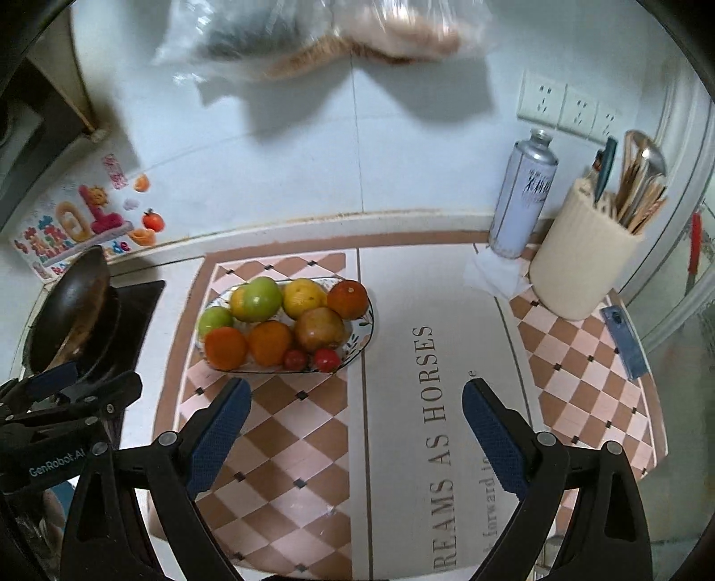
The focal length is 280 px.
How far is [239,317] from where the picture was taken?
39.3 cm

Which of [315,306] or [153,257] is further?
[153,257]

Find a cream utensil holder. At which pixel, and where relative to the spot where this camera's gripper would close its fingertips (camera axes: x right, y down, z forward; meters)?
[581,263], offset (0.336, -0.096, 0.179)

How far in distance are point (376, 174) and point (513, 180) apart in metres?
0.234

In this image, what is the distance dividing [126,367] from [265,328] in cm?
33.5

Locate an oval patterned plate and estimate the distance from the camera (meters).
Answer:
(368, 328), 0.383 meters

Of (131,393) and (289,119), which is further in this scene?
(289,119)

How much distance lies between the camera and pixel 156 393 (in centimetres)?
36.0

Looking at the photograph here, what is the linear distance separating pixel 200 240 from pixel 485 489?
666 mm

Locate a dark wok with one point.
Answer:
(72, 308)

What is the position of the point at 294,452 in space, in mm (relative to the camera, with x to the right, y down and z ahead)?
(-79, 189, 312)

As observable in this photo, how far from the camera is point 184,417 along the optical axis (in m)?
0.339

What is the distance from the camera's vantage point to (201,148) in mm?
356

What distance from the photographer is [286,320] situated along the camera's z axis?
0.421 meters

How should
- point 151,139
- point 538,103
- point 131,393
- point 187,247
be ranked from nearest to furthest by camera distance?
1. point 131,393
2. point 538,103
3. point 151,139
4. point 187,247

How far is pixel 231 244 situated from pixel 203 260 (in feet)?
0.255

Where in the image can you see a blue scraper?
(624, 342)

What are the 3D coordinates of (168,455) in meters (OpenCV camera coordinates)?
(-0.058, 0.046, 0.061)

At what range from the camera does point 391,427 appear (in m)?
0.324

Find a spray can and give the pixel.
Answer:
(521, 196)

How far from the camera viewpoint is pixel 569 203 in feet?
0.975

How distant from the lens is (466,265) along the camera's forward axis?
0.466 m
